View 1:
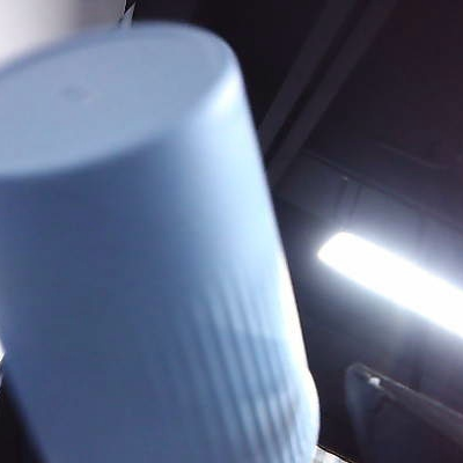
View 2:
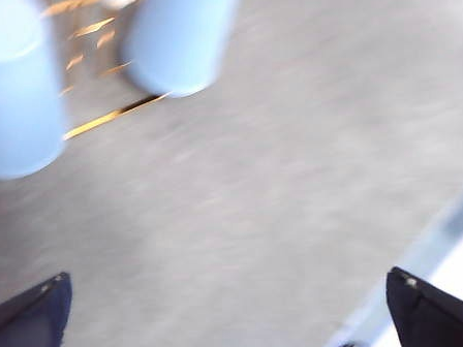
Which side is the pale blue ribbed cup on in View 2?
Left
